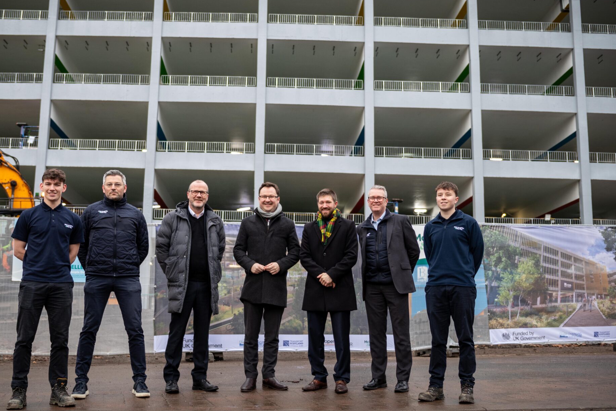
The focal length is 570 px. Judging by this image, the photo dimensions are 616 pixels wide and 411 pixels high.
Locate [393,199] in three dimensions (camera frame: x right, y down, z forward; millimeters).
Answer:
(4675, -312, 32283)

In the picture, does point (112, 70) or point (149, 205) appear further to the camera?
point (112, 70)

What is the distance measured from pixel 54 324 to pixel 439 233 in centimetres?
360

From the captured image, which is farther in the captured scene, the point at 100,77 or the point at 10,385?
the point at 100,77

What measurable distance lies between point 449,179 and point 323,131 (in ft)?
24.5

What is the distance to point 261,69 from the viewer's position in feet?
96.2

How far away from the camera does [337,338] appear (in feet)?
19.5

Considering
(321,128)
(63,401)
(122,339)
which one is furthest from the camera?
(321,128)

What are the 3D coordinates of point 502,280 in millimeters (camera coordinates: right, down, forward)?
(3355, 1311, 10245)

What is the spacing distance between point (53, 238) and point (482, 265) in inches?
294

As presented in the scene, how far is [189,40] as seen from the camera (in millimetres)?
29726

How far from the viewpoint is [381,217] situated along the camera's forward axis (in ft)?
20.2

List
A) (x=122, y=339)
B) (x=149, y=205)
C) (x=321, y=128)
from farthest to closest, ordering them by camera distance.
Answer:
(x=321, y=128)
(x=149, y=205)
(x=122, y=339)

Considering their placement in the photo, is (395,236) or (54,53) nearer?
(395,236)

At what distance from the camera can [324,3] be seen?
32.8m

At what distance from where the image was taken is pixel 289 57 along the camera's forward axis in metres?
31.8

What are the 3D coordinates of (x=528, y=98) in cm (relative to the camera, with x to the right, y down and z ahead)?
(1127, -551, 3055)

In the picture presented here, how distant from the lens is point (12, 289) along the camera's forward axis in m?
8.81

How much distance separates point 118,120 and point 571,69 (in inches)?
962

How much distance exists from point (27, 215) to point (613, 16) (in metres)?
37.5

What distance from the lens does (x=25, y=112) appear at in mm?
29761

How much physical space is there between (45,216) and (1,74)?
2828 centimetres

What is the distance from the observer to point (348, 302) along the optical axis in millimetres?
5939
